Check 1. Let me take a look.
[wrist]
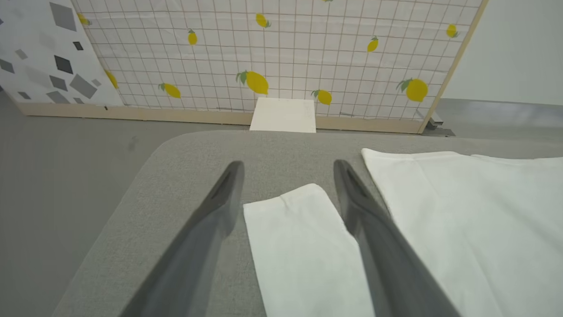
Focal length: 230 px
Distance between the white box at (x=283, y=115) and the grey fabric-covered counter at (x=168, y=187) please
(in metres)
0.547 m
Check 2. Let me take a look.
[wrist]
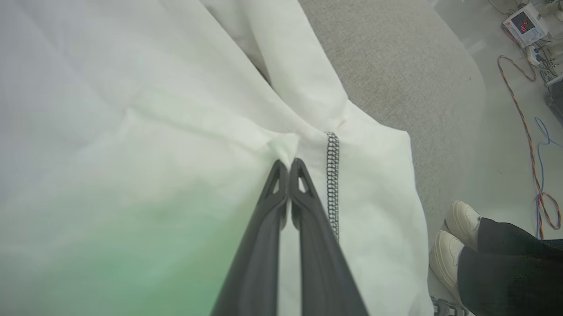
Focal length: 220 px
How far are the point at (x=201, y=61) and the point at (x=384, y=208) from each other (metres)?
0.167 m
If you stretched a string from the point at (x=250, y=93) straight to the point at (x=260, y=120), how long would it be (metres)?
0.020 m
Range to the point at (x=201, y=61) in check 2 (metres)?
0.149 m
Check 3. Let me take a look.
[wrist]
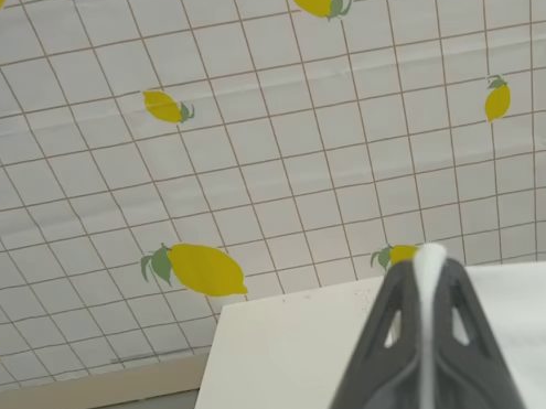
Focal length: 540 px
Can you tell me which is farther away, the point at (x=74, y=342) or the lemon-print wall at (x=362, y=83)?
The point at (x=74, y=342)
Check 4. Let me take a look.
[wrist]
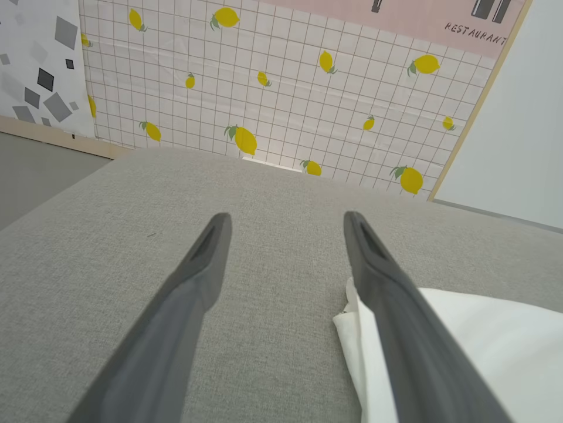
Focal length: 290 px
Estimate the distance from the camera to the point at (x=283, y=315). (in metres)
0.254 m
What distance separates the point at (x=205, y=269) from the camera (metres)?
0.086 m
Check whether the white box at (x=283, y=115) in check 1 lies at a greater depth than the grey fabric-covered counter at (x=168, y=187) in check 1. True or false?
True
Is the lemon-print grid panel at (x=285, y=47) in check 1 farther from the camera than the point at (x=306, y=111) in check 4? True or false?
False
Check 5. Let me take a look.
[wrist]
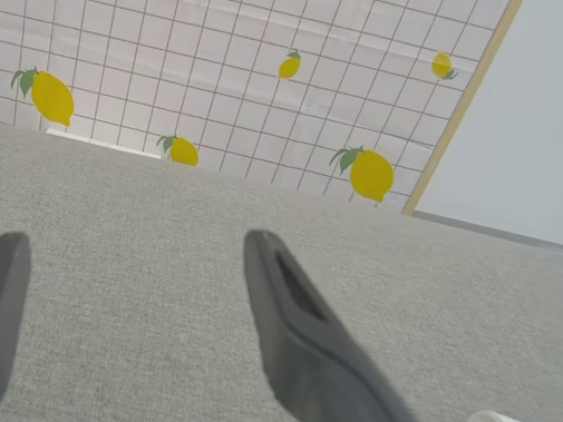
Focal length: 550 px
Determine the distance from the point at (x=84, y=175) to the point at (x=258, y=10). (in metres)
0.588 m
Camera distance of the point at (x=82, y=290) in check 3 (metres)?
0.751 m
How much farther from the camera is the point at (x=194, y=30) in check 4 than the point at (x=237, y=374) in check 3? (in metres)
0.194 m
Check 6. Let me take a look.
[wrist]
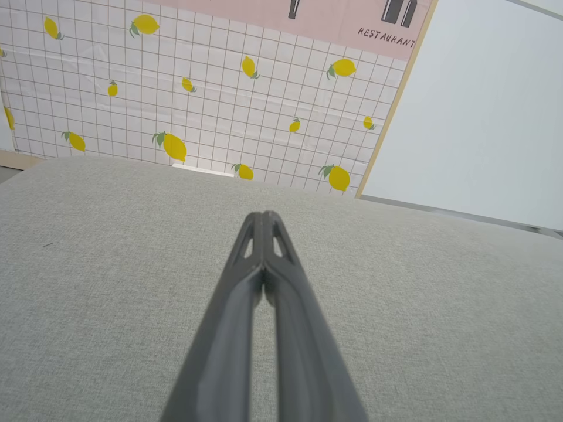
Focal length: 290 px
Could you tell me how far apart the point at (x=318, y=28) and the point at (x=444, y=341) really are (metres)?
0.838 m
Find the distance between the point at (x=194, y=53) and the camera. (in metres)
0.815 m
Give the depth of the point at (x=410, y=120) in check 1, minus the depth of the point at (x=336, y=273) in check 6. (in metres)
0.589 m
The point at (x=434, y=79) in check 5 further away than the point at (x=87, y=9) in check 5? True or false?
True
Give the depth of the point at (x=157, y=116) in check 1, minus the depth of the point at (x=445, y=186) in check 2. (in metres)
0.757 m
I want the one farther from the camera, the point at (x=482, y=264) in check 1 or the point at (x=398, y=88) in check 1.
The point at (x=398, y=88) in check 1
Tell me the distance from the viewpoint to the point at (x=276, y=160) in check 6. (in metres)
1.012 m
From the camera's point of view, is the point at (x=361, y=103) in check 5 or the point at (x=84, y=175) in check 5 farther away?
The point at (x=361, y=103) in check 5
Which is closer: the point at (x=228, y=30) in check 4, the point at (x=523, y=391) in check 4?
The point at (x=523, y=391) in check 4
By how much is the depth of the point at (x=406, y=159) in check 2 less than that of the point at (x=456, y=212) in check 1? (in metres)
0.111 m
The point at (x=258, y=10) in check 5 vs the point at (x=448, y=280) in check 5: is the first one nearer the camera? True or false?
False
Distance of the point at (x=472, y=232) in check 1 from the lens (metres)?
0.262 m
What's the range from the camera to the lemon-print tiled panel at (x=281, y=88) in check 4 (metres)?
0.893 m
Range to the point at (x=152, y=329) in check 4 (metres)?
0.065 m
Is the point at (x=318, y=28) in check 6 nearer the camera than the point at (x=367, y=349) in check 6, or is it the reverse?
The point at (x=367, y=349) in check 6
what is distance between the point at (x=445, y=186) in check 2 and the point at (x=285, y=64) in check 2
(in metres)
0.214 m
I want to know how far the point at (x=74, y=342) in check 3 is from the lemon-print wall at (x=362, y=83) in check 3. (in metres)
0.520 m
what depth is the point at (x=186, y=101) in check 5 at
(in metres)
0.959 m
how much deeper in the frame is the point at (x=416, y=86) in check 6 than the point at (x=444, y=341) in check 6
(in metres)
0.757 m
